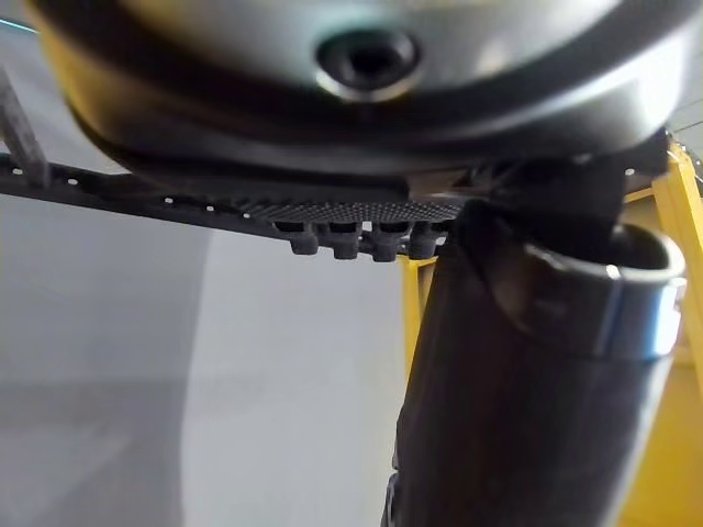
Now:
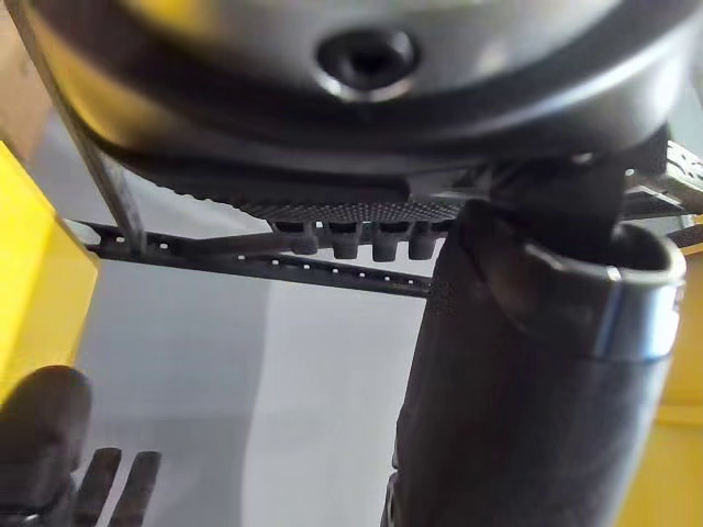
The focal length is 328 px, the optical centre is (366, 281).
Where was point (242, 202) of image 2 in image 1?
on the gripper
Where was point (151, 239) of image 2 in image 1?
[55, 173]
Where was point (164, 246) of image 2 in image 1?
[73, 182]
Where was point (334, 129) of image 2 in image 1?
on the gripper
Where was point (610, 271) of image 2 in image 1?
on the gripper
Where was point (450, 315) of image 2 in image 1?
on the gripper
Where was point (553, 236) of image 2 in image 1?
on the gripper
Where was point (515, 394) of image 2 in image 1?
on the gripper
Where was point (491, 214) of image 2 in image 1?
on the gripper
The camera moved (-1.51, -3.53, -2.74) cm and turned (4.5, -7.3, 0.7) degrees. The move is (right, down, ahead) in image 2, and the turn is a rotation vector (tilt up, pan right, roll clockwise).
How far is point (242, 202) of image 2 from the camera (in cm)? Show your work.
Same point in image 1: it moves with the camera, so can't triangulate
Depth by eye ≈ 6.8 cm
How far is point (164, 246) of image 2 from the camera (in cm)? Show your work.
Same point in image 1: (73, 182)
Lens distortion: small
Without the rotation = (73, 182) rotated by (-4.5, 7.3, -0.7) degrees = (144, 220)
Parallax in y = 220 - 246 = -26 px
Pixels from centre = 220 - 281 = -61 px
Depth = (focal length · move down - pixels from centre · move ahead) / parallax = (328 · (-3.53) - (-61) · (-2.74)) / (-26) = (-1157.84 - 167.14) / (-26) = -1324.98 / (-26) = 51.0 cm
